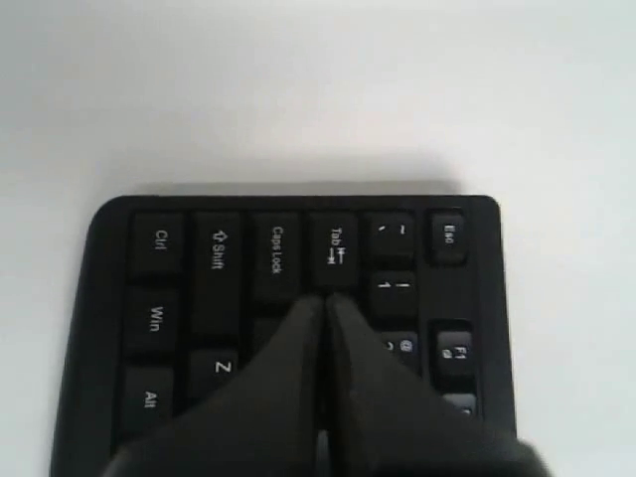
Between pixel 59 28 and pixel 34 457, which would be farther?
pixel 59 28

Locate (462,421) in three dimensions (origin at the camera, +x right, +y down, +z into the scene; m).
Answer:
(0.018, 0.026, 0.063)

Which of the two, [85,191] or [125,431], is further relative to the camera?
[85,191]

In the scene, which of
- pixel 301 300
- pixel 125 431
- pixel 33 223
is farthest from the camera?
pixel 33 223

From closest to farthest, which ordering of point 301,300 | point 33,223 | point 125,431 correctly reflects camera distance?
point 301,300 < point 125,431 < point 33,223

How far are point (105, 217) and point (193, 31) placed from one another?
80mm

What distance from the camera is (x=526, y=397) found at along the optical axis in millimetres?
174

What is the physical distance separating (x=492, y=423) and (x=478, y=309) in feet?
0.113

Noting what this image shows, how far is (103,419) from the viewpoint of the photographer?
14.7cm

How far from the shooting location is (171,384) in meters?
0.147

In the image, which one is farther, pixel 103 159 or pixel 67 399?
pixel 103 159

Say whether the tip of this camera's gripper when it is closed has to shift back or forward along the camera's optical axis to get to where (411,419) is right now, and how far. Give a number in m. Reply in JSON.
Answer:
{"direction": "back", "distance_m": 0.057}

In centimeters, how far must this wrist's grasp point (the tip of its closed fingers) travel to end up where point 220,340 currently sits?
4.4

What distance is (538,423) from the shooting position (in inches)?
6.79

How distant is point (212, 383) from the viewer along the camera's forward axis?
148mm

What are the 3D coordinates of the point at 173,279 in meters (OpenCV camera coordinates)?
(-0.045, 0.019, 0.154)

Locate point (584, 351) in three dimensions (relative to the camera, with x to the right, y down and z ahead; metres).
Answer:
(0.097, 0.048, 0.178)

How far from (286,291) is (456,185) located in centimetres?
7.9

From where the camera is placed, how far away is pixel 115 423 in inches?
5.78

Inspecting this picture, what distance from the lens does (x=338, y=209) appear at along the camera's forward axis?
0.533 feet

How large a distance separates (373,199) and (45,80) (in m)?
0.127

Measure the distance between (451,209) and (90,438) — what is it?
132mm

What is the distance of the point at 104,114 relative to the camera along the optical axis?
0.180 m

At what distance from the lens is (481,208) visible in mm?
165

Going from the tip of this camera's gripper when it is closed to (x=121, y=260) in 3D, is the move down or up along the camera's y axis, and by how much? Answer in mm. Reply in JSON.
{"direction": "up", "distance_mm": 20}

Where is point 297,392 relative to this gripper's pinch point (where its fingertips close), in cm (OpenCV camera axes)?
(-0.4, -0.8, -4.8)

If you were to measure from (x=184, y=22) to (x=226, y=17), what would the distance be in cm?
1.6
